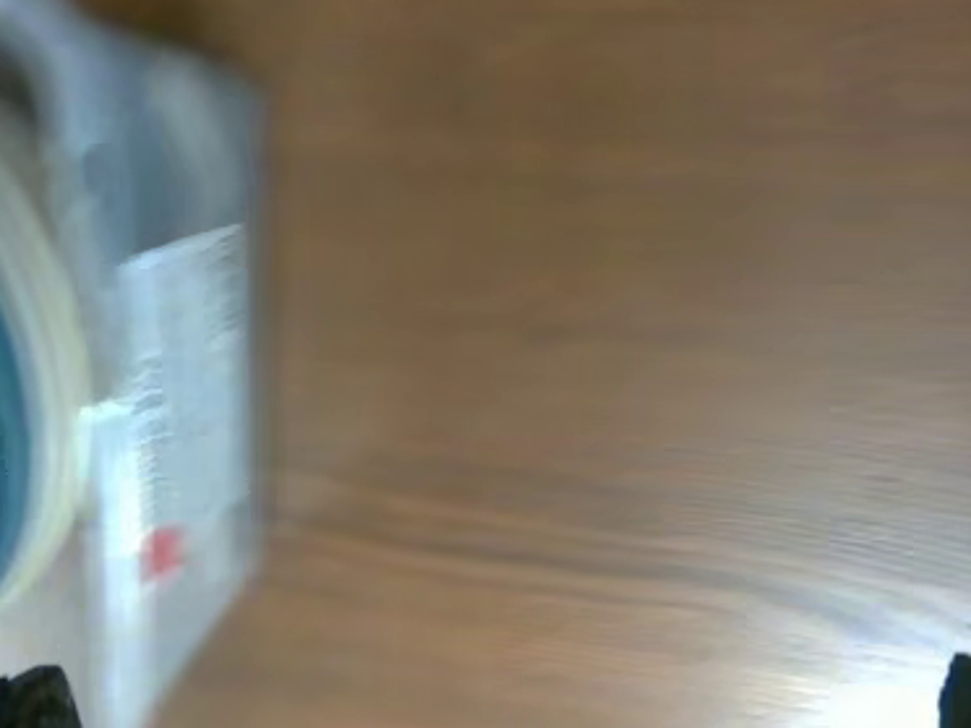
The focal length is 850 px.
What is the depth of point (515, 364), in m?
0.259
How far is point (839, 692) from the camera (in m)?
0.270
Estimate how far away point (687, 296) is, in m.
0.244
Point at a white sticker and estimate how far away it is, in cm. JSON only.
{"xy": [186, 277], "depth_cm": 21.1}
